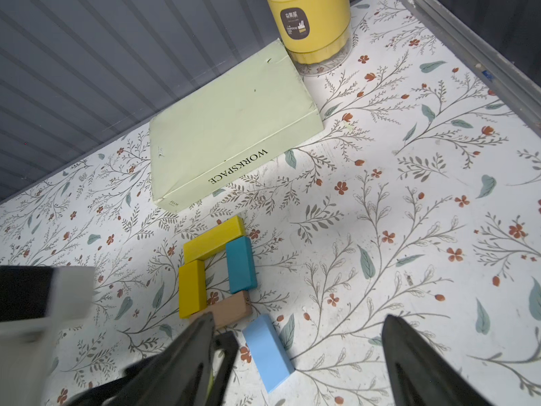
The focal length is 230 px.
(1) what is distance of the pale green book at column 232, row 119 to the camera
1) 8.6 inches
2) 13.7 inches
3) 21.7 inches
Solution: 2
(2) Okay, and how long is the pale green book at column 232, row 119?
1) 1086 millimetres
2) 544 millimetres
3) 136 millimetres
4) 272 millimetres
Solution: 4
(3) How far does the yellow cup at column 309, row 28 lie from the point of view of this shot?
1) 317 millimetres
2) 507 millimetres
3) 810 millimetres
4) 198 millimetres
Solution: 1
